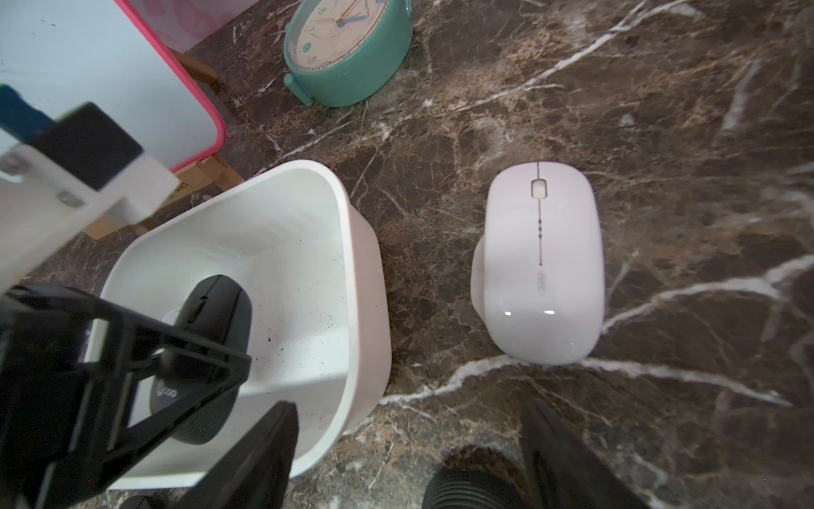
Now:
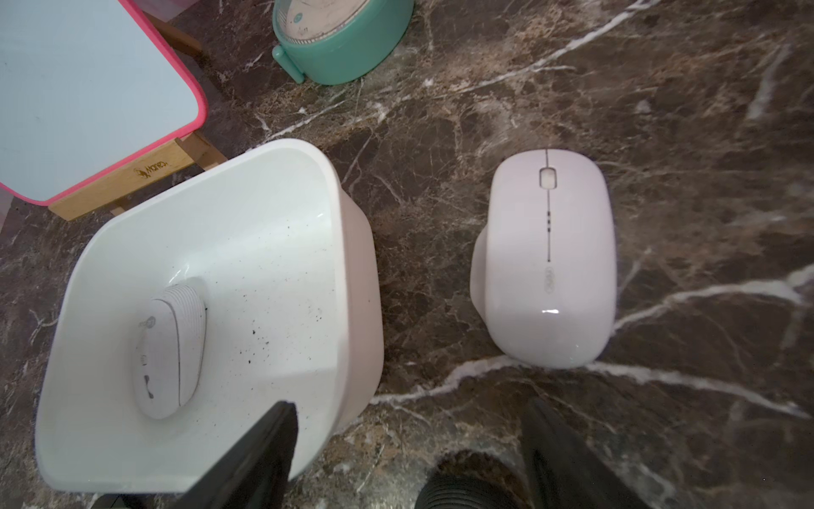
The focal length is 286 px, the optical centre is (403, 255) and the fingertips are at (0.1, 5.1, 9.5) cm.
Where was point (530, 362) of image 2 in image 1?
[529, 360]
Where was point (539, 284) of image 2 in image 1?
[532, 286]
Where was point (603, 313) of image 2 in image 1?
[593, 312]
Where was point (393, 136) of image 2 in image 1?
[396, 153]
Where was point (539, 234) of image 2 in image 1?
[532, 240]
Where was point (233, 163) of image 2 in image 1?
[250, 183]
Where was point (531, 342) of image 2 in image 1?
[528, 341]
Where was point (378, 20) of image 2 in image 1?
[381, 48]
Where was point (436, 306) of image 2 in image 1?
[439, 311]
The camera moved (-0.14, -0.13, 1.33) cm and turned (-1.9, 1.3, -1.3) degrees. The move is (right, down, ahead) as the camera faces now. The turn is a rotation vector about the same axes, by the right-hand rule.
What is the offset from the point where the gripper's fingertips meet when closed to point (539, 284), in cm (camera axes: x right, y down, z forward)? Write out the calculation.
In image 1: (532, 286)
Lens distortion: small
Corrected for the turn = (532, 286) rotated by (1.9, -1.3, 1.3) degrees = (523, 279)
Disparity in x = 523 − 539 = -16 px
Pixels from centre = 523 − 403 = 120 px
Depth = (focal length × move right − pixels from centre × move ahead) ÷ disparity = (286 × (-0.14) − 120 × 1.33) ÷ (-16) = (-40.04 − 159.6) ÷ (-16) = -199.64 ÷ (-16) = 12.5 cm
Right of the camera = (x − centre x) × depth ÷ focal length = (539 − 403) × 12.5 ÷ 286 = 5.9 cm
Down from the camera = (y − centre y) × depth ÷ focal length = (284 − 255) × 12.5 ÷ 286 = 1.3 cm
From the fingertips = (right, down, depth) − fingertips = (5.9, 1.3, 12.5) − (0.1, 5.1, 9.5) = (5.8, -3.8, 3.0) cm
Between the fingers? no
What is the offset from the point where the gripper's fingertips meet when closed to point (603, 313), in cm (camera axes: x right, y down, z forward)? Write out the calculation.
In image 1: (593, 312)
Lens distortion: small
Corrected for the turn = (593, 312) rotated by (1.9, -1.3, 1.3) degrees = (581, 306)
Disparity in x = 581 − 603 = -22 px
Pixels from centre = 581 − 403 = 178 px
Depth = (focal length × move right − pixels from centre × move ahead) ÷ disparity = (286 × (-0.14) − 178 × 1.33) ÷ (-22) = (-40.04 − 236.74) ÷ (-22) = -276.78 ÷ (-22) = 12.6 cm
Right of the camera ≈ 8.8 cm
Down from the camera ≈ 2.4 cm
From the fingertips = (right, down, depth) − fingertips = (8.8, 2.4, 12.6) − (0.1, 5.1, 9.5) = (8.7, -2.7, 3.1) cm
Between the fingers? no
